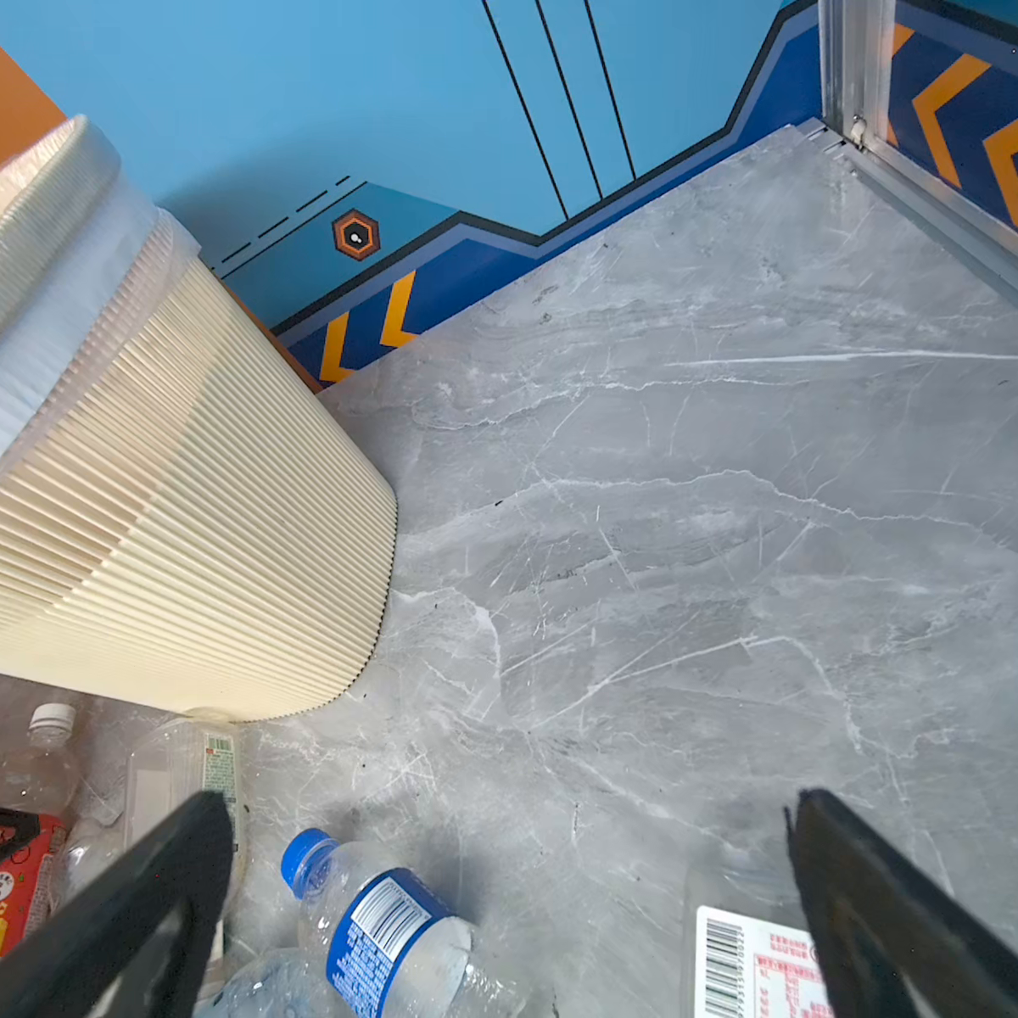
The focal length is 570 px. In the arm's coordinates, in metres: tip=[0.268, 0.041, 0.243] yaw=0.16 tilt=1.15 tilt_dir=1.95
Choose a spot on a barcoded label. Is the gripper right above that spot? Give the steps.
Barcoded label: at (757, 970)
Spot straight below the gripper: (725, 893)
Offset right in the picture: about 0.013 m
Offset up in the picture: about -0.025 m
Picture right, in the arm's axes = (cos(yaw), sin(yaw)) = (cos(0.16), sin(0.16)) = (0.987, 0.159)
Picture up, in the arm's axes = (-sin(yaw), cos(yaw)) = (-0.159, 0.987)
Move = offset right * picture right + offset up * picture up = 0.013 * (0.987, 0.159) + (-0.025) * (-0.159, 0.987) = (0.017, -0.023) m
New position = tip + move = (0.268, 0.041) + (0.017, -0.023) = (0.285, 0.018) m
Length of the move = sqrt(0.017^2 + (-0.023)^2) = 0.029 m
Lined up (within 0.02 m)? 0.029 >= 0.02, so no
